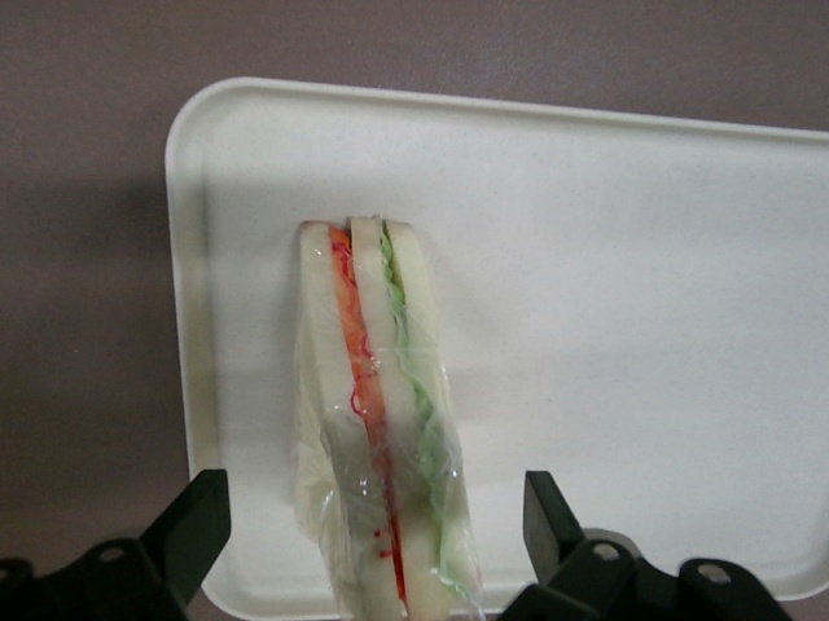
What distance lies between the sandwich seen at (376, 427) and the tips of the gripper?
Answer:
0.8 in
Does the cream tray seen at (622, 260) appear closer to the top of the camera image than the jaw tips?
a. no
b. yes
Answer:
b. yes
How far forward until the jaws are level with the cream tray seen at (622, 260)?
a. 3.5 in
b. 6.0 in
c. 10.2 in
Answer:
a. 3.5 in
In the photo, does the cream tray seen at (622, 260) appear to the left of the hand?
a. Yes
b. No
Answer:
b. No
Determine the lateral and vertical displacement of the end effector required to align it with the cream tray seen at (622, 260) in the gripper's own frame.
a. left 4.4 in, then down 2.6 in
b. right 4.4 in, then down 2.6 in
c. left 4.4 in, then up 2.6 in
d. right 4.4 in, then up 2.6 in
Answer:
d. right 4.4 in, then up 2.6 in
